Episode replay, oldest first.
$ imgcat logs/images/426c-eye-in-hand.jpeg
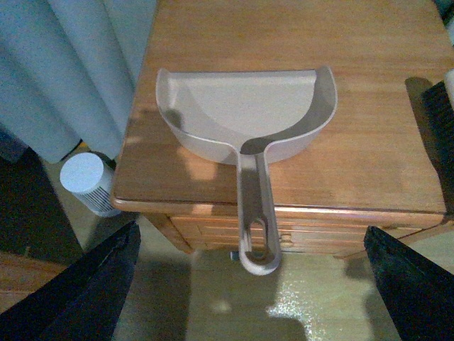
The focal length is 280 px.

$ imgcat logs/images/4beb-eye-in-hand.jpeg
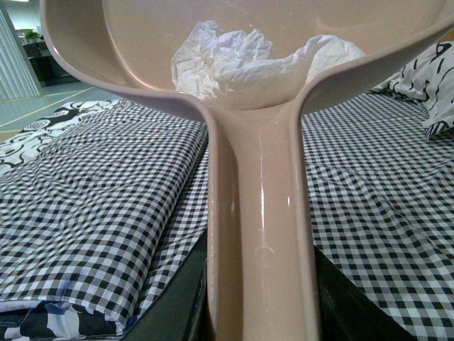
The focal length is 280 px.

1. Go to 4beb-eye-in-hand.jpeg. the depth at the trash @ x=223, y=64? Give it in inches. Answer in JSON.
{"answer_in": 5.4}
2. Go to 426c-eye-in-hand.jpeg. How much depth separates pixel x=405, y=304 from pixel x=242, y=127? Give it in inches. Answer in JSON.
{"answer_in": 11.4}
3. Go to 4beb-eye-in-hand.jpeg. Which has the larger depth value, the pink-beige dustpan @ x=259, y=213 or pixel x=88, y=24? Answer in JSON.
{"answer": "pixel x=88, y=24"}
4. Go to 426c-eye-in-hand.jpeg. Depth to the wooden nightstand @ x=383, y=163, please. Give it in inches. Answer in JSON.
{"answer_in": 13.5}
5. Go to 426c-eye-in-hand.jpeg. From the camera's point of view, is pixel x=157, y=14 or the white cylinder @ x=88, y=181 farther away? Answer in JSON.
{"answer": "white cylinder @ x=88, y=181"}
